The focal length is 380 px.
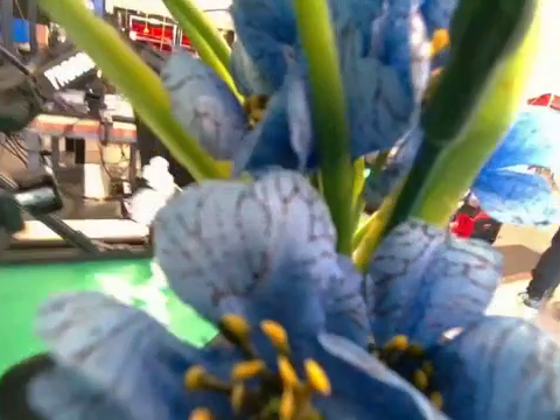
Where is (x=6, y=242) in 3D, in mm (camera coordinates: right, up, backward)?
(-258, -30, -348)

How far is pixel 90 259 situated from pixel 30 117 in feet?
1.397

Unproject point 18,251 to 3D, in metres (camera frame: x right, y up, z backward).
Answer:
(-0.532, -0.084, -0.751)

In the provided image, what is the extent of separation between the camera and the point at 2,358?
50.7cm

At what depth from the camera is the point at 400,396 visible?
0.177 ft

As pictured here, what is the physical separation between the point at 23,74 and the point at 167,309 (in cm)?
42.4

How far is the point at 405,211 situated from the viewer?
0.299ft

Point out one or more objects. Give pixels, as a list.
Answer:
- blossoms [250,268]

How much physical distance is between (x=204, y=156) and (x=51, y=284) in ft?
2.382

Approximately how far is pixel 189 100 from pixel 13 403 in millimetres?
68

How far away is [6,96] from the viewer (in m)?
0.408

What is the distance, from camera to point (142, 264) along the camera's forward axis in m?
0.799

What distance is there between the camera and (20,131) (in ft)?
1.357

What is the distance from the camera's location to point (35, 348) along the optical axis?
0.537 meters

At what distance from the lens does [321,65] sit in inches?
3.19
